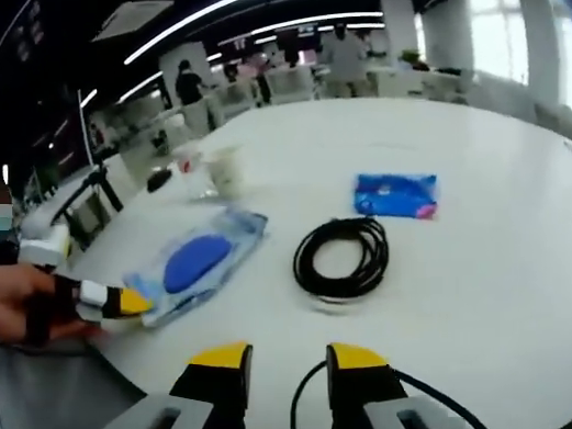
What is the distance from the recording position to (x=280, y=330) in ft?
0.687

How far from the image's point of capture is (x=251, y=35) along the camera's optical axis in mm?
2558

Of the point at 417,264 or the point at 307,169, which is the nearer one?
the point at 417,264

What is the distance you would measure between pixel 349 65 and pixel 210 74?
287.9 centimetres

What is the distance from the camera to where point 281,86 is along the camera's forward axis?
2316 millimetres

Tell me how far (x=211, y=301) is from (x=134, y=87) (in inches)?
207.29

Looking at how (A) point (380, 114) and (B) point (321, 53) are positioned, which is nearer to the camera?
(A) point (380, 114)

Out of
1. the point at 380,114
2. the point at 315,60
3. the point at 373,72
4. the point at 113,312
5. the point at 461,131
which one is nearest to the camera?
the point at 113,312

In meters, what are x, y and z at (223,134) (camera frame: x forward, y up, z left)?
(0.854, 0.318, 0.243)

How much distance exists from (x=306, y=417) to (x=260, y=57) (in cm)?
356.4

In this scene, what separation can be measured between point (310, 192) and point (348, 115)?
1.604 ft

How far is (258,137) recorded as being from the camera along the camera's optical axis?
2.311 ft

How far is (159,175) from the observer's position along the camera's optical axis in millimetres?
597

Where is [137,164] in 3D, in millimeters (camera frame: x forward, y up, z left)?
(3558, 978, 2687)

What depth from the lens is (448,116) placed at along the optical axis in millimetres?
632

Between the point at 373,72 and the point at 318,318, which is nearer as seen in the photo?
the point at 318,318

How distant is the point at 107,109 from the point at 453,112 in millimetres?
5404

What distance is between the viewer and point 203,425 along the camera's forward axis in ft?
0.122

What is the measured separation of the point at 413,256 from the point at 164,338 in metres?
0.313

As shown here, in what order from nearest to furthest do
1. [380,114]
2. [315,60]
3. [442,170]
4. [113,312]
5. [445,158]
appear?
1. [113,312]
2. [442,170]
3. [445,158]
4. [380,114]
5. [315,60]

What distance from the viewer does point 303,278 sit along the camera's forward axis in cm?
24.6

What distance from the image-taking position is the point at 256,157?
0.569 metres

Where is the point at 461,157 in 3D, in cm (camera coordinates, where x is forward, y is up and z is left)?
(40.0, 13.7, -39.1)
